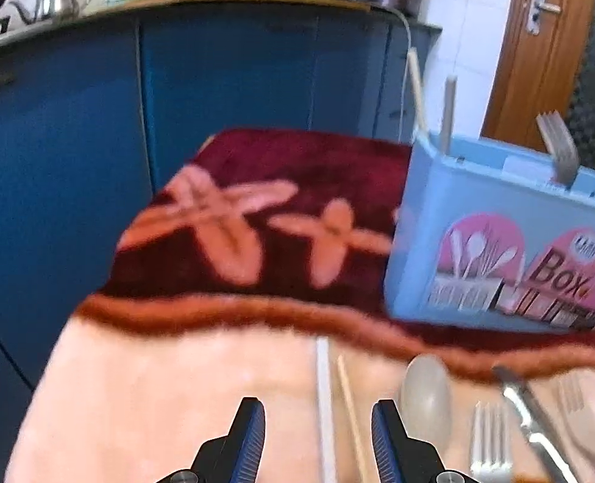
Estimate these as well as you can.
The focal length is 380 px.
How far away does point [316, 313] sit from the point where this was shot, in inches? 8.8
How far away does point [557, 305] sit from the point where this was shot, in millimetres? 210
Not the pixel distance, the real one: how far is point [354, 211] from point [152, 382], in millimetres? 221
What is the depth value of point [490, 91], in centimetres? 128.8
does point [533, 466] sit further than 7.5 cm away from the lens Yep.
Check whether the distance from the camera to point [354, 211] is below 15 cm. Nope.
